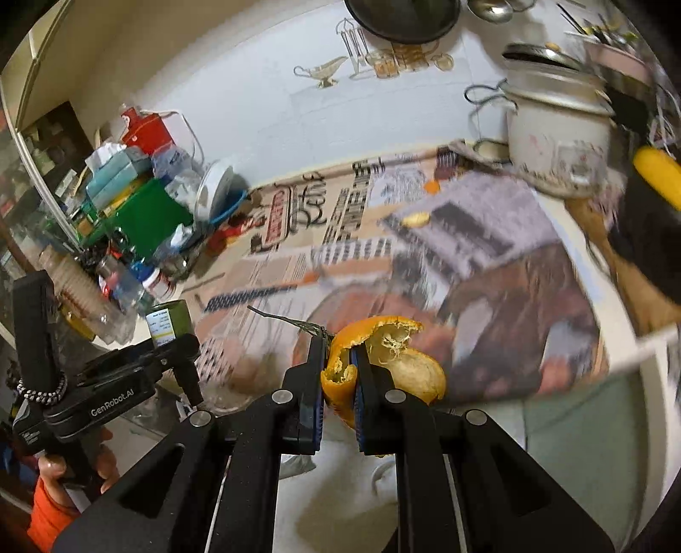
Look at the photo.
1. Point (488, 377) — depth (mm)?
228 millimeters
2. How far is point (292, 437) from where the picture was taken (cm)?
6.5 centimeters
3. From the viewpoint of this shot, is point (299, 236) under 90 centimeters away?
yep
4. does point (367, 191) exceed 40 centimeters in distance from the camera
yep
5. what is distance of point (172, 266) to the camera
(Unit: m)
0.532 meters
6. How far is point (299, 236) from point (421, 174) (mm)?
316 millimeters
